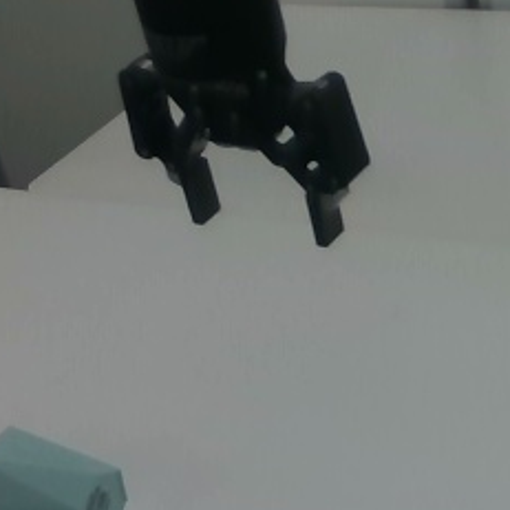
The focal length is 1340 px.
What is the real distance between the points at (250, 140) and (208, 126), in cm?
2.9
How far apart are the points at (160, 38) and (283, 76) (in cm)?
6.9
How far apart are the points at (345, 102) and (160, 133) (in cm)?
13.8
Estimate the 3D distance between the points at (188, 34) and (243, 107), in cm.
5.5
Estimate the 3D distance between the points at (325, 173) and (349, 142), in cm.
2.2
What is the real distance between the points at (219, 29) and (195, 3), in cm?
1.8
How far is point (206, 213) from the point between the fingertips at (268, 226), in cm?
4.3
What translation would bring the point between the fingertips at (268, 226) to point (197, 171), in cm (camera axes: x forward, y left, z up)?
0.1, 4.2, 3.3
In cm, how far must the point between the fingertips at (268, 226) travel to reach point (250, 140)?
6.8
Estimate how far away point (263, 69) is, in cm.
71.3
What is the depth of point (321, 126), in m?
0.712
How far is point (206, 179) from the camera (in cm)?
80.8
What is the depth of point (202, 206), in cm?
80.8
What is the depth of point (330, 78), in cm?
71.1
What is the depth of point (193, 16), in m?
0.683
